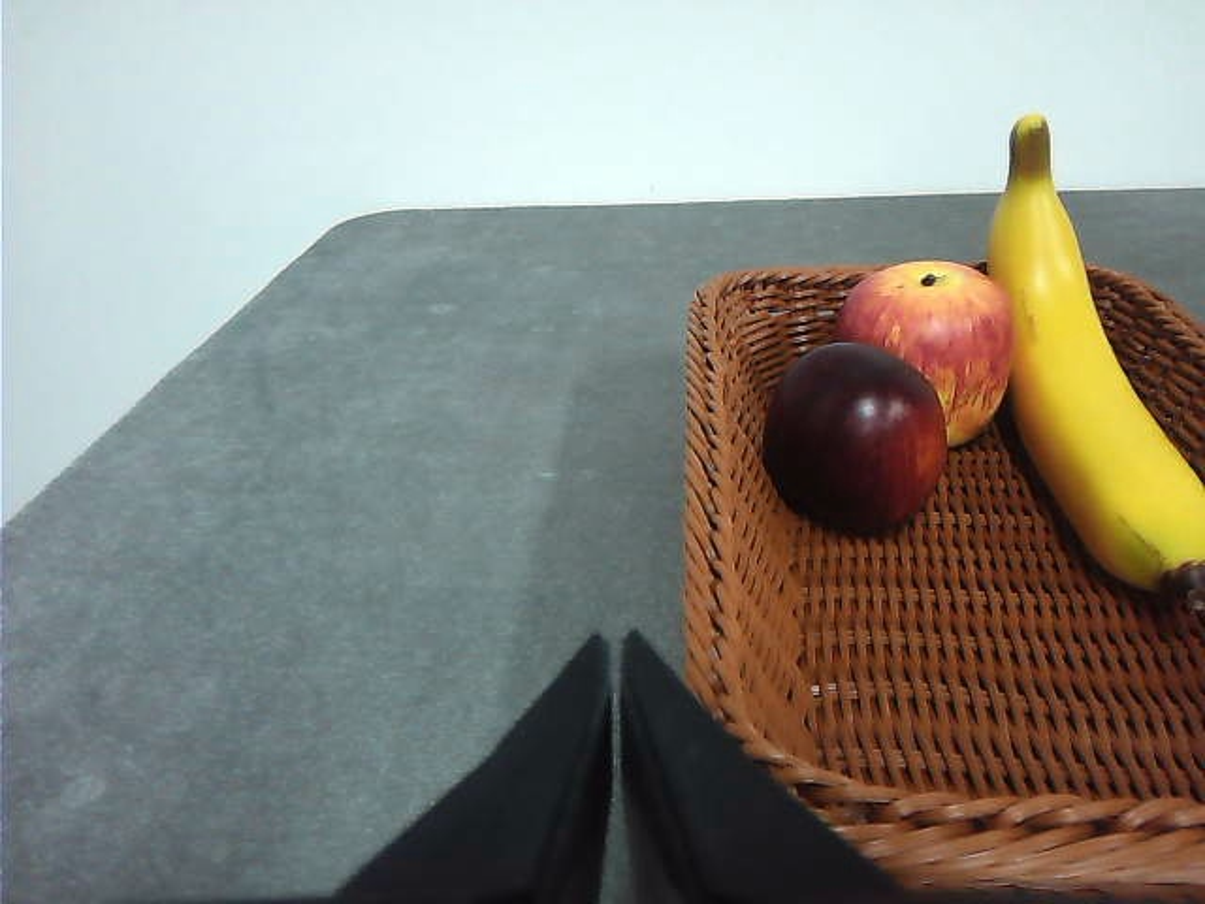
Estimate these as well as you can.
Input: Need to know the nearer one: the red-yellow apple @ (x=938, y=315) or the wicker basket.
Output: the wicker basket
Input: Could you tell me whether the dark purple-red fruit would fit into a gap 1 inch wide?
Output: no
